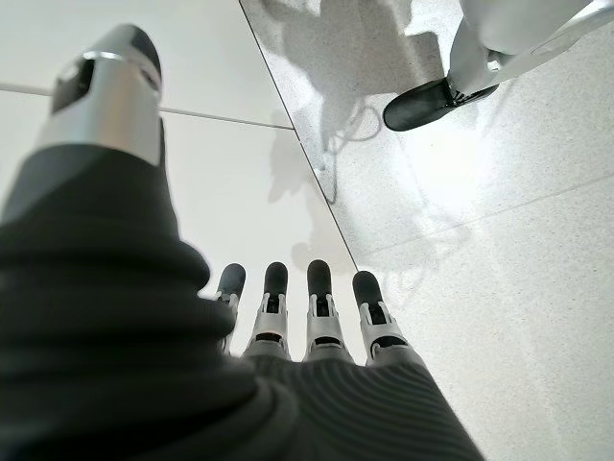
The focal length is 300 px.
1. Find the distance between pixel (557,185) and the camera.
523 millimetres
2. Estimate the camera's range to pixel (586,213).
522 millimetres
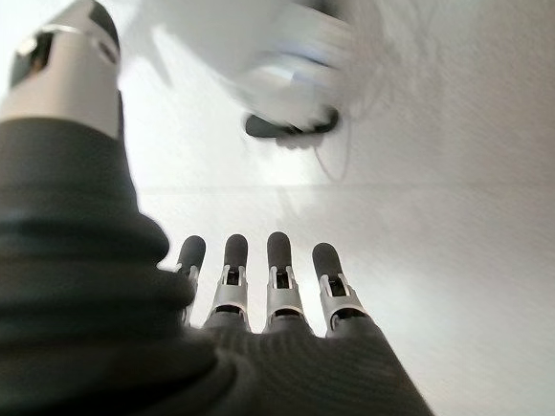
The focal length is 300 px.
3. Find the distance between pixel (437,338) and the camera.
731 millimetres
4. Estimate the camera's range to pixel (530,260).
693 millimetres
